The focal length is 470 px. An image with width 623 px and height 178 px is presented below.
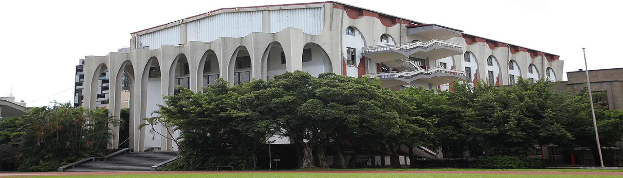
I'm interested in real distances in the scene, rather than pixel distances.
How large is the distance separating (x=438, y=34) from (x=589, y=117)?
2392 cm

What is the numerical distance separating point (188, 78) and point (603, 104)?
41398mm

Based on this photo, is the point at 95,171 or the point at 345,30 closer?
the point at 95,171

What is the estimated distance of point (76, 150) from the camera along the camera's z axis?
4206 cm

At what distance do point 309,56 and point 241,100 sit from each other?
1746cm

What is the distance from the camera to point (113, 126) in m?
47.5

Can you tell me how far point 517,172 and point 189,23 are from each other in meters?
41.3

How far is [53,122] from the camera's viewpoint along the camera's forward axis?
40.6 metres

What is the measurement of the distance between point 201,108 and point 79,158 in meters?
15.8

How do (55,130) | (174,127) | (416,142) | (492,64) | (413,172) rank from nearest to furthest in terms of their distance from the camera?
(413,172), (416,142), (55,130), (174,127), (492,64)

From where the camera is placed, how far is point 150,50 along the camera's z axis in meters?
51.4

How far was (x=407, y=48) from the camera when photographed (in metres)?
47.2

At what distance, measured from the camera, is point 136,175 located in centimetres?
2680

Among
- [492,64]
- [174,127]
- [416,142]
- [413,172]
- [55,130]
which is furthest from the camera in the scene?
[492,64]

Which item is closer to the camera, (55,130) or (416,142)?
(416,142)

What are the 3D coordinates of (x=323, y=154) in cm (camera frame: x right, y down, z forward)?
(85, 475, 3356)

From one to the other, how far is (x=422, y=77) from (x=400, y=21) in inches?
356

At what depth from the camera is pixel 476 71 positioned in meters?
61.3

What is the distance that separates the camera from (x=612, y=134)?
99.7 feet

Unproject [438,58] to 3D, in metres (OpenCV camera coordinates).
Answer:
(14.65, -3.54, 53.88)

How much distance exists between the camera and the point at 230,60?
153ft

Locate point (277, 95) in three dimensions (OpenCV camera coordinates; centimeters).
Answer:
(-225, 44, 3095)
